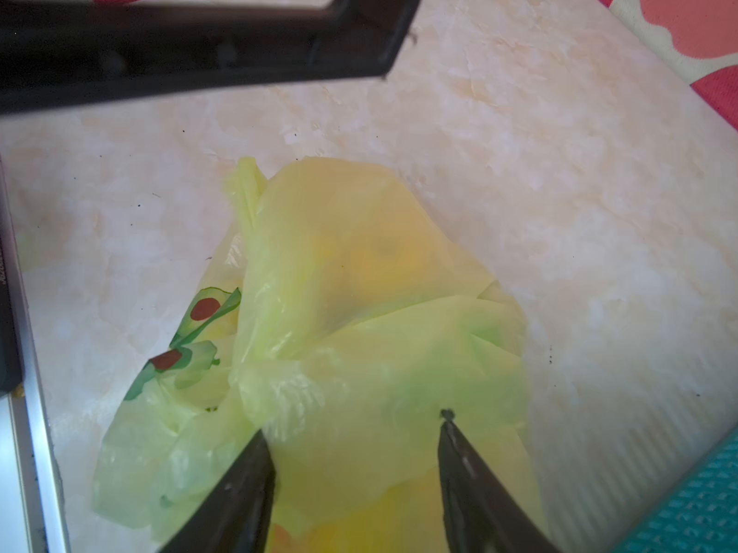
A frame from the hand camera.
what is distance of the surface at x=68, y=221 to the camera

245 mm

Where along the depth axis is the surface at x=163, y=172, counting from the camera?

269 mm

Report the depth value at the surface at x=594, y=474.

241 mm

